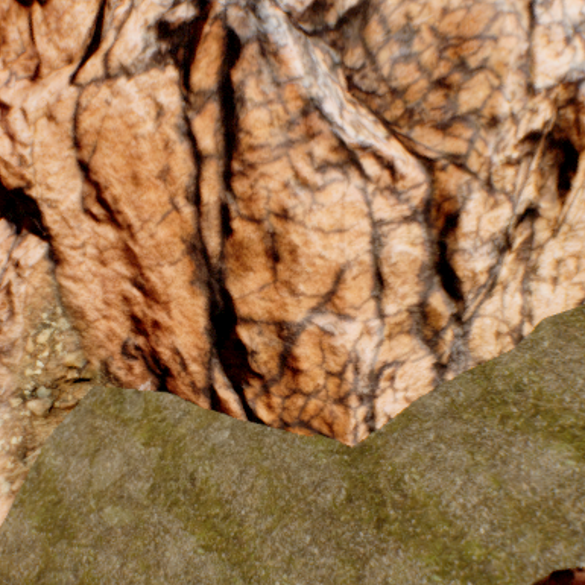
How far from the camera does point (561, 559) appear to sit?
24.6 feet

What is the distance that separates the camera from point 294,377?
32.1 ft

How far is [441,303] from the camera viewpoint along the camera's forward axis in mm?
9438

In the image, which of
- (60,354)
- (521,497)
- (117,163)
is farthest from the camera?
(60,354)

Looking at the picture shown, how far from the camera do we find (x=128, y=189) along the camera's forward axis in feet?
32.8

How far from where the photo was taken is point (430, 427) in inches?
374

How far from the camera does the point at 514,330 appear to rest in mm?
10303

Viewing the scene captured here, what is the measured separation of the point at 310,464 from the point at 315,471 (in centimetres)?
20

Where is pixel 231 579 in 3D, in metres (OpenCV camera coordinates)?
(-1.12, 5.33, 8.25)

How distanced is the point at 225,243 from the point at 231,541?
5.77m

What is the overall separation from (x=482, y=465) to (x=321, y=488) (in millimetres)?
2928

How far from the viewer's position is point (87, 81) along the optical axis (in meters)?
9.86

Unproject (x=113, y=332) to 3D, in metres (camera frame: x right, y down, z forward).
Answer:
(-4.38, 0.99, 11.38)

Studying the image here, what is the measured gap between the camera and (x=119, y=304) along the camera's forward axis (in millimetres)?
11069

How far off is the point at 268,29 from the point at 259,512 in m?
8.54

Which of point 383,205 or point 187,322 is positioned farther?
point 187,322

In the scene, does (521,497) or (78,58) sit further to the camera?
(78,58)

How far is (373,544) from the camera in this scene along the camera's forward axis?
8.16 metres

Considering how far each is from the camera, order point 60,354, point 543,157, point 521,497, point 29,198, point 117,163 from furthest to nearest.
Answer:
1. point 60,354
2. point 29,198
3. point 117,163
4. point 543,157
5. point 521,497

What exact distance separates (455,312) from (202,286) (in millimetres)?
4939

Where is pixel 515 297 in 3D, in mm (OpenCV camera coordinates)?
(4304, 190, 10148)

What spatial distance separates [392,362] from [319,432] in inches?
82.4

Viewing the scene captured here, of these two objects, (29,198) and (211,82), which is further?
(29,198)
